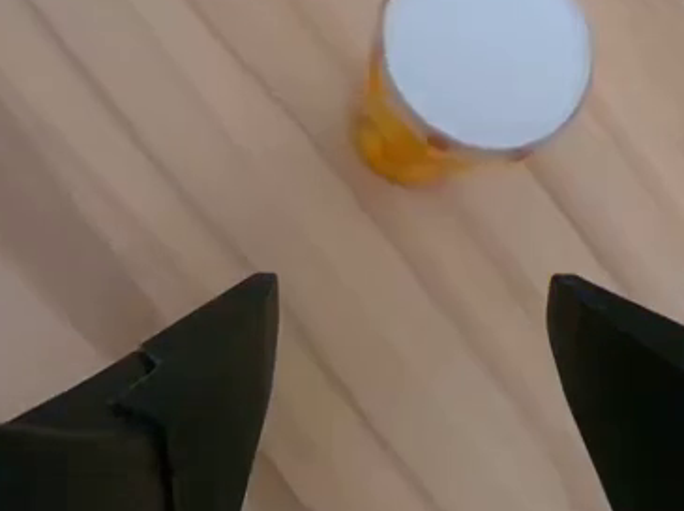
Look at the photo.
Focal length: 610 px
Question: L/R offset to the upright medicine bottle seen at <475, 58> from the tips? In cm, please.
Answer: right 1.2 cm

Question: How far ahead of the fingertips, along the approach axis, is the upright medicine bottle seen at <475, 58>? In cm, please.
Answer: ~3.1 cm

Question: Along the hand's up/down axis, how far is the upright medicine bottle seen at <475, 58> from the gripper's pointing line? In cm, please.
Answer: up 3.8 cm

